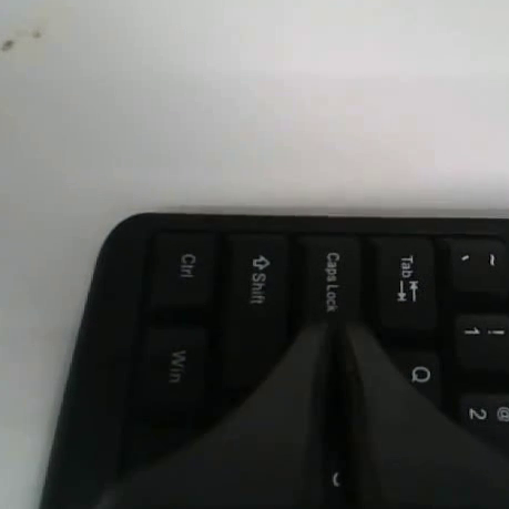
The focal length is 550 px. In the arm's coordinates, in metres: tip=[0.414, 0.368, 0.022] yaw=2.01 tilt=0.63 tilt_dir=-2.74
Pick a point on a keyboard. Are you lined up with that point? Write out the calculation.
Keyboard: pixel (497, 314)
Going straight down, the gripper lands at: (327, 387)
Offset right in the picture ≈ 0.042 m
Offset up in the picture ≈ 0.019 m
Picture right, in the arm's axes = (cos(yaw), sin(yaw)) = (cos(2.01), sin(2.01)) = (-0.425, 0.905)
Picture up, in the arm's axes = (-sin(yaw), cos(yaw)) = (-0.905, -0.425)
Move = offset right · picture right + offset up · picture up = 0.042 · (-0.425, 0.905) + 0.019 · (-0.905, -0.425) = (-0.035, 0.030) m
New position = tip + move = (0.414, 0.368) + (-0.035, 0.030) = (0.379, 0.398) m
Length of the move = √((-0.035)² + 0.030²) = 0.046 m
Lined up (within 0.02 m)? 0.046 ≥ 0.02, so no
